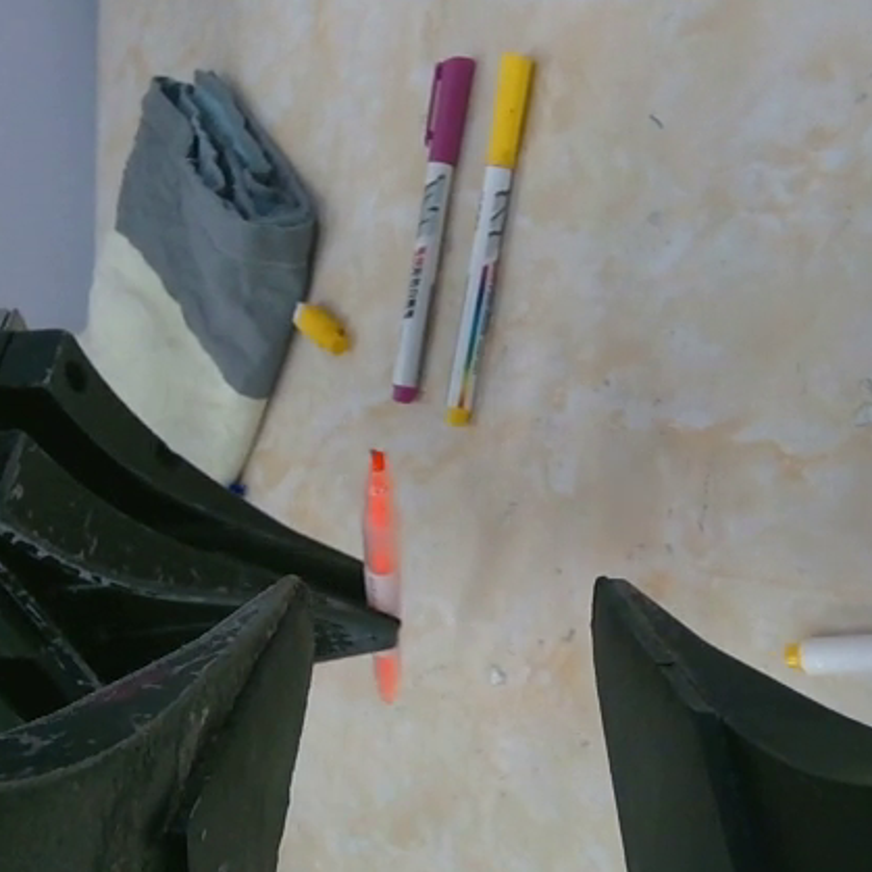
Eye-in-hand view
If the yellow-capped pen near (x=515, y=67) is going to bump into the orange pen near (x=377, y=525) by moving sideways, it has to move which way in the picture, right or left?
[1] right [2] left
[2]
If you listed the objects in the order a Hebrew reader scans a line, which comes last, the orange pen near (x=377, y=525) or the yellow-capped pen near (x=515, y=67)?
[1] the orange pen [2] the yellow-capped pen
[1]
